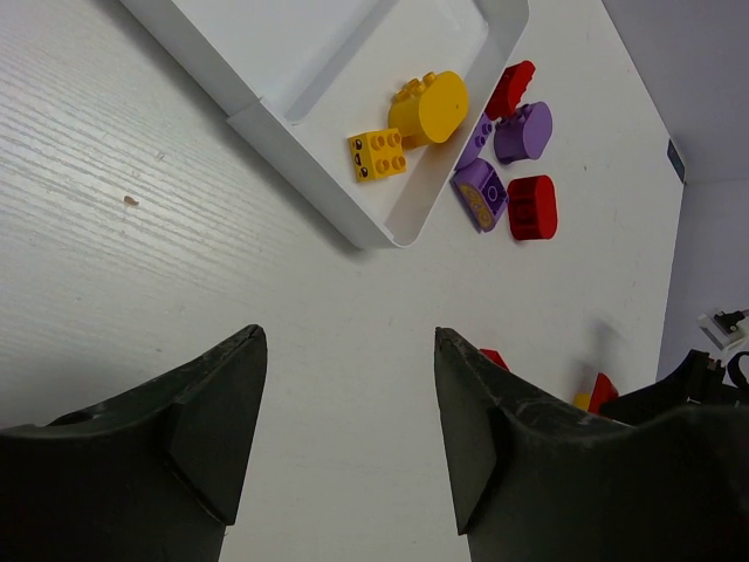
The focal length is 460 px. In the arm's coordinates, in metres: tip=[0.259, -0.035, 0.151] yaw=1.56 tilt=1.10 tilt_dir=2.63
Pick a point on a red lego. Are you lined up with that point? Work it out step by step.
Red lego: pixel (510, 88)
Spot straight below the gripper: (182, 316)
Gap right in the picture ≈ 0.268 m
Gap up in the picture ≈ 0.193 m
Picture right, in the arm's axes = (cos(yaw), sin(yaw)) = (cos(1.56), sin(1.56)) = (0.011, 1.000)
Picture up, in the arm's axes = (-sin(yaw), cos(yaw)) = (-1.000, 0.011)
Move = gap right × picture right + gap up × picture up = 0.268 × (0.011, 1.000) + 0.193 × (-1.000, 0.011) = (-0.190, 0.270) m
Goal = tip + move = (0.259, -0.035) + (-0.190, 0.270) = (0.069, 0.235) m
Length of the move = √((-0.190)² + 0.270²) = 0.330 m
Lined up (within 0.02 m)? 0.330 ≥ 0.02, so no
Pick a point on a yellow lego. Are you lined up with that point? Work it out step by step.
Yellow lego: pixel (378, 157)
Spot straight below the gripper: (182, 316)
Gap right in the picture ≈ 0.122 m
Gap up in the picture ≈ 0.106 m
Picture right, in the arm's axes = (cos(yaw), sin(yaw)) = (cos(1.56), sin(1.56)) = (0.011, 1.000)
Picture up, in the arm's axes = (-sin(yaw), cos(yaw)) = (-1.000, 0.011)
Move = gap right × picture right + gap up × picture up = 0.122 × (0.011, 1.000) + 0.106 × (-1.000, 0.011) = (-0.105, 0.123) m
Goal = tip + move = (0.259, -0.035) + (-0.105, 0.123) = (0.154, 0.088) m
Length of the move = √((-0.105)² + 0.123²) = 0.162 m
Lined up (within 0.02 m)? 0.162 ≥ 0.02, so no
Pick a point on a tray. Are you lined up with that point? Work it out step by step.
Tray: pixel (306, 75)
Spot straight below the gripper: (182, 316)
Gap right in the picture ≈ 0.072 m
Gap up in the picture ≈ 0.153 m
Picture right, in the arm's axes = (cos(yaw), sin(yaw)) = (cos(1.56), sin(1.56)) = (0.011, 1.000)
Picture up, in the arm's axes = (-sin(yaw), cos(yaw)) = (-1.000, 0.011)
Move = gap right × picture right + gap up × picture up = 0.072 × (0.011, 1.000) + 0.153 × (-1.000, 0.011) = (-0.152, 0.074) m
Goal = tip + move = (0.259, -0.035) + (-0.152, 0.074) = (0.107, 0.039) m
Length of the move = √((-0.152)² + 0.074²) = 0.169 m
Lined up (within 0.02 m)? 0.169 ≥ 0.02, so no
